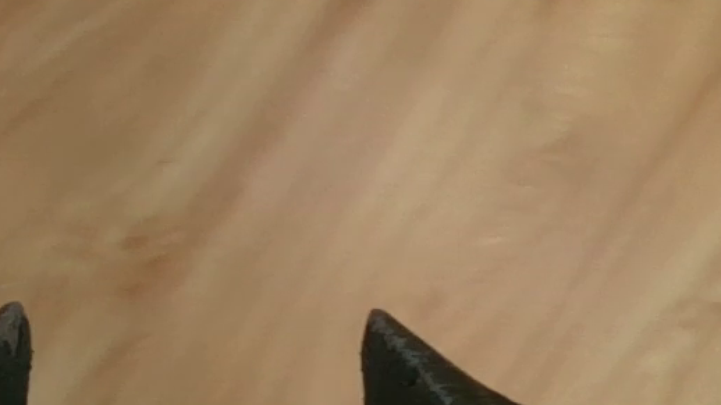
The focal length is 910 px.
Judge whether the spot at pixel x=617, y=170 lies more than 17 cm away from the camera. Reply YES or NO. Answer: YES
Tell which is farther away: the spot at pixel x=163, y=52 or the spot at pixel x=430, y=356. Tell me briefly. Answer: Looks like the spot at pixel x=163, y=52.
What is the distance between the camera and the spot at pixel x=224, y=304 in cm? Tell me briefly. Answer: Somewhere near 34.5 cm.
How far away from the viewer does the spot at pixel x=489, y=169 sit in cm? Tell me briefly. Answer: Its depth is about 37.6 cm.
